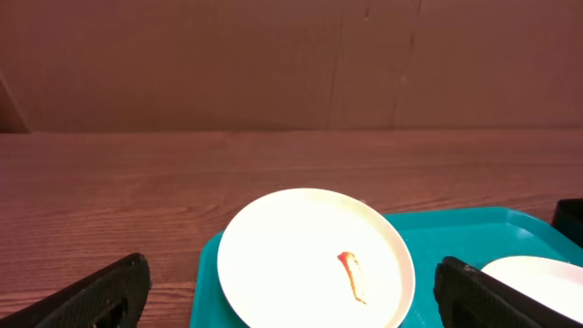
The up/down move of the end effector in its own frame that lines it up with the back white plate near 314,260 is 6 inches down.
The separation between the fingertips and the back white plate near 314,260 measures 9 inches.
